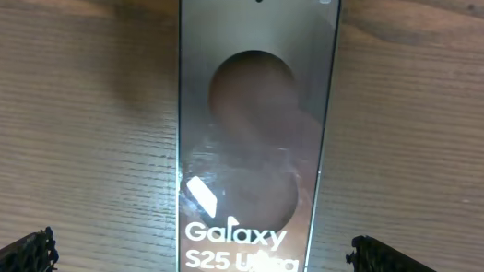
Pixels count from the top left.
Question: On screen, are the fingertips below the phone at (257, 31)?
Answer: Yes.

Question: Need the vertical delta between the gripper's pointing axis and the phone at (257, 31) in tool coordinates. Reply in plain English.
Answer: 0.059 m up in the tool frame.

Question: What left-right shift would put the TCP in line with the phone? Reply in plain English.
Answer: 0.024 m right.

